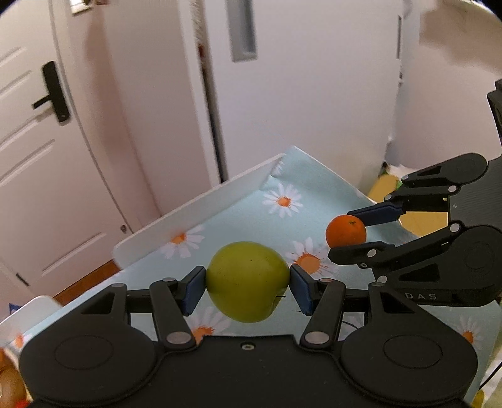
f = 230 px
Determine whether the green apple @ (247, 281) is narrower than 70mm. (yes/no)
Yes.
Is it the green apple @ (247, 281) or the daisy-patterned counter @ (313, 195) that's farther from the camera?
The daisy-patterned counter.
